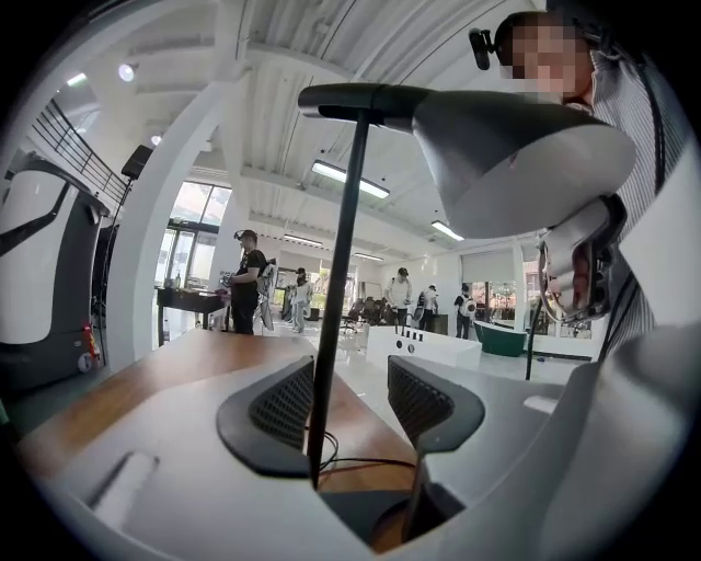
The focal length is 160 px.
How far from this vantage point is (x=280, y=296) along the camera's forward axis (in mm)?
5007

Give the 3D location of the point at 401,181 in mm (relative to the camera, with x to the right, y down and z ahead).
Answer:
(819, -1586, 2386)

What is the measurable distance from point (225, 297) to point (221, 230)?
178.85 inches

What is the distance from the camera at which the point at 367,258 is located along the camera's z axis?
5.435m

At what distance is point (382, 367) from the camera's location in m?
2.290

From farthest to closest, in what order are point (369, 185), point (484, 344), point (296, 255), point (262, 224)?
point (296, 255)
point (262, 224)
point (484, 344)
point (369, 185)

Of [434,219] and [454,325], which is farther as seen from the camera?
[454,325]

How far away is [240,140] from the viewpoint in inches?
58.30

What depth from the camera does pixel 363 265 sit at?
5.514m

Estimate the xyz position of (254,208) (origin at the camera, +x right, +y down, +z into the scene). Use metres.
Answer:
(-2.364, -1.745, 3.575)

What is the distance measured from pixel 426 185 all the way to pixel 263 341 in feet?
9.806

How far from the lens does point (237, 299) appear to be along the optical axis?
149.8cm

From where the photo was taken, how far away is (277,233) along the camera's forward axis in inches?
186.76

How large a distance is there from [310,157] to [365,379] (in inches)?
126.49

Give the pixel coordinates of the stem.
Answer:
(334, 297)

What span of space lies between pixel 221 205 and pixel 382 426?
7164mm

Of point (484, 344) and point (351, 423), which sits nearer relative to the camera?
point (351, 423)

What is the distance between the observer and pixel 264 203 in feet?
10.874
